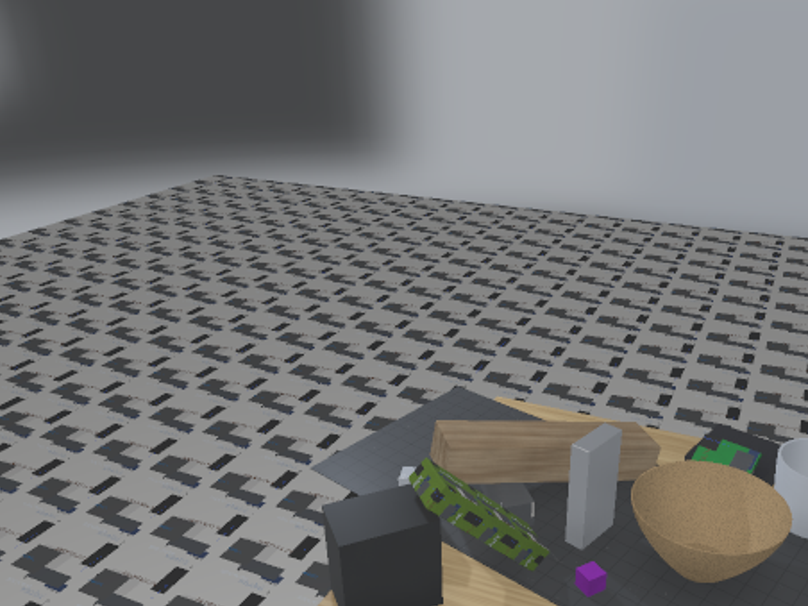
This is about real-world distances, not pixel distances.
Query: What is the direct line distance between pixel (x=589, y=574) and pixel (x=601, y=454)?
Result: ~11.1 cm.
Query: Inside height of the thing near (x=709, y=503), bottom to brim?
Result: ~6.9 cm.
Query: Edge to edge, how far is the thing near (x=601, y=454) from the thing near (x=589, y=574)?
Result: ~3.8 cm.
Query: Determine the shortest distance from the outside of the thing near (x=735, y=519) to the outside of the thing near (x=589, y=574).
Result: ~4.9 cm.
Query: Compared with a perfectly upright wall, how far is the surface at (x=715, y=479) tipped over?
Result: ~23 degrees.
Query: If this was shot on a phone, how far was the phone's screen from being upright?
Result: ~21 degrees.
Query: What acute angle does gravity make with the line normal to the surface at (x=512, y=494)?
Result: ~1 degree.
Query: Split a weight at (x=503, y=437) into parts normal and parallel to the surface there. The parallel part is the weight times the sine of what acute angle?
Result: ~11 degrees.
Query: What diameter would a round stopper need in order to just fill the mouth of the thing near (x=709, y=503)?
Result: ~14.0 cm.
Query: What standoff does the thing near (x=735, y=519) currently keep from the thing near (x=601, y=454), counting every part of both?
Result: ~2.4 cm.
